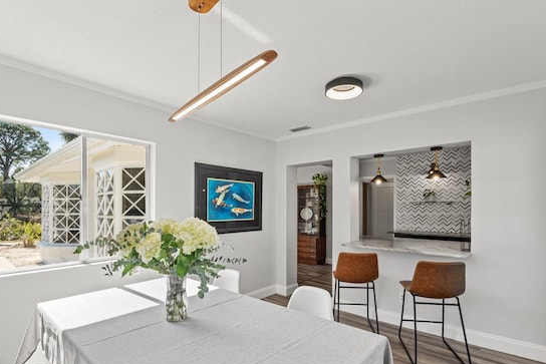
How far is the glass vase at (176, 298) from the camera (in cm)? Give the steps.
Edges: (174, 274), (176, 322)
Physical size: about 27.3 cm
Size in pixels = sqrt((176 - 174)^2 + (322 - 274)^2) = 48 px
Focal length: about 290 px
Distance from the camera = focal length * physical size / size in pixels = 290 * 27.3 / 48 = 164.9 cm
